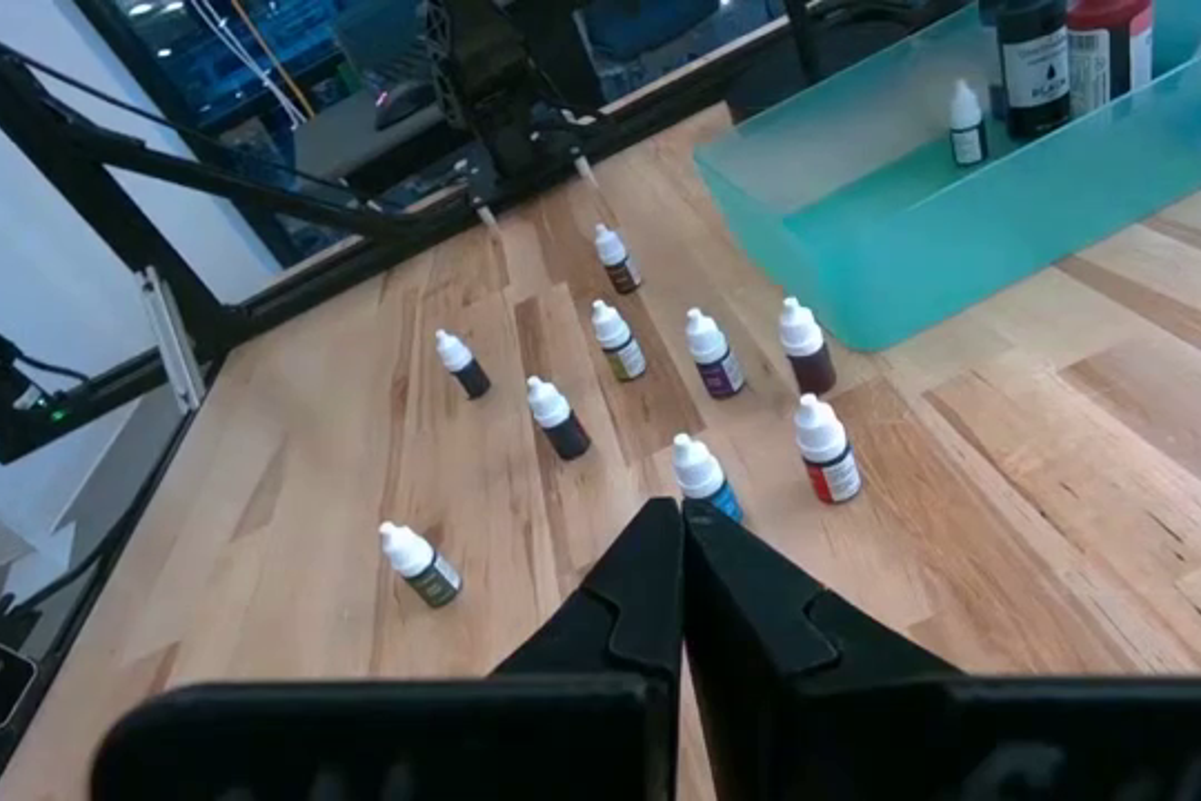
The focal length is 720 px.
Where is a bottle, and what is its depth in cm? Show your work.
Pixel: (410, 552)
Opposite edges: (383, 524), (452, 599)
Size in pixels = √((452 − 383)² + (599 − 524)²) = 102 px
Actual size ≈ 4.8 cm
Depth = focal length × actual size / size in pixels = 720 × 4.8 / 102 = 33.9 cm
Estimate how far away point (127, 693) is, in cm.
38.0
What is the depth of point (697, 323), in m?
0.35
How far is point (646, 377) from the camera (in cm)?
40.8
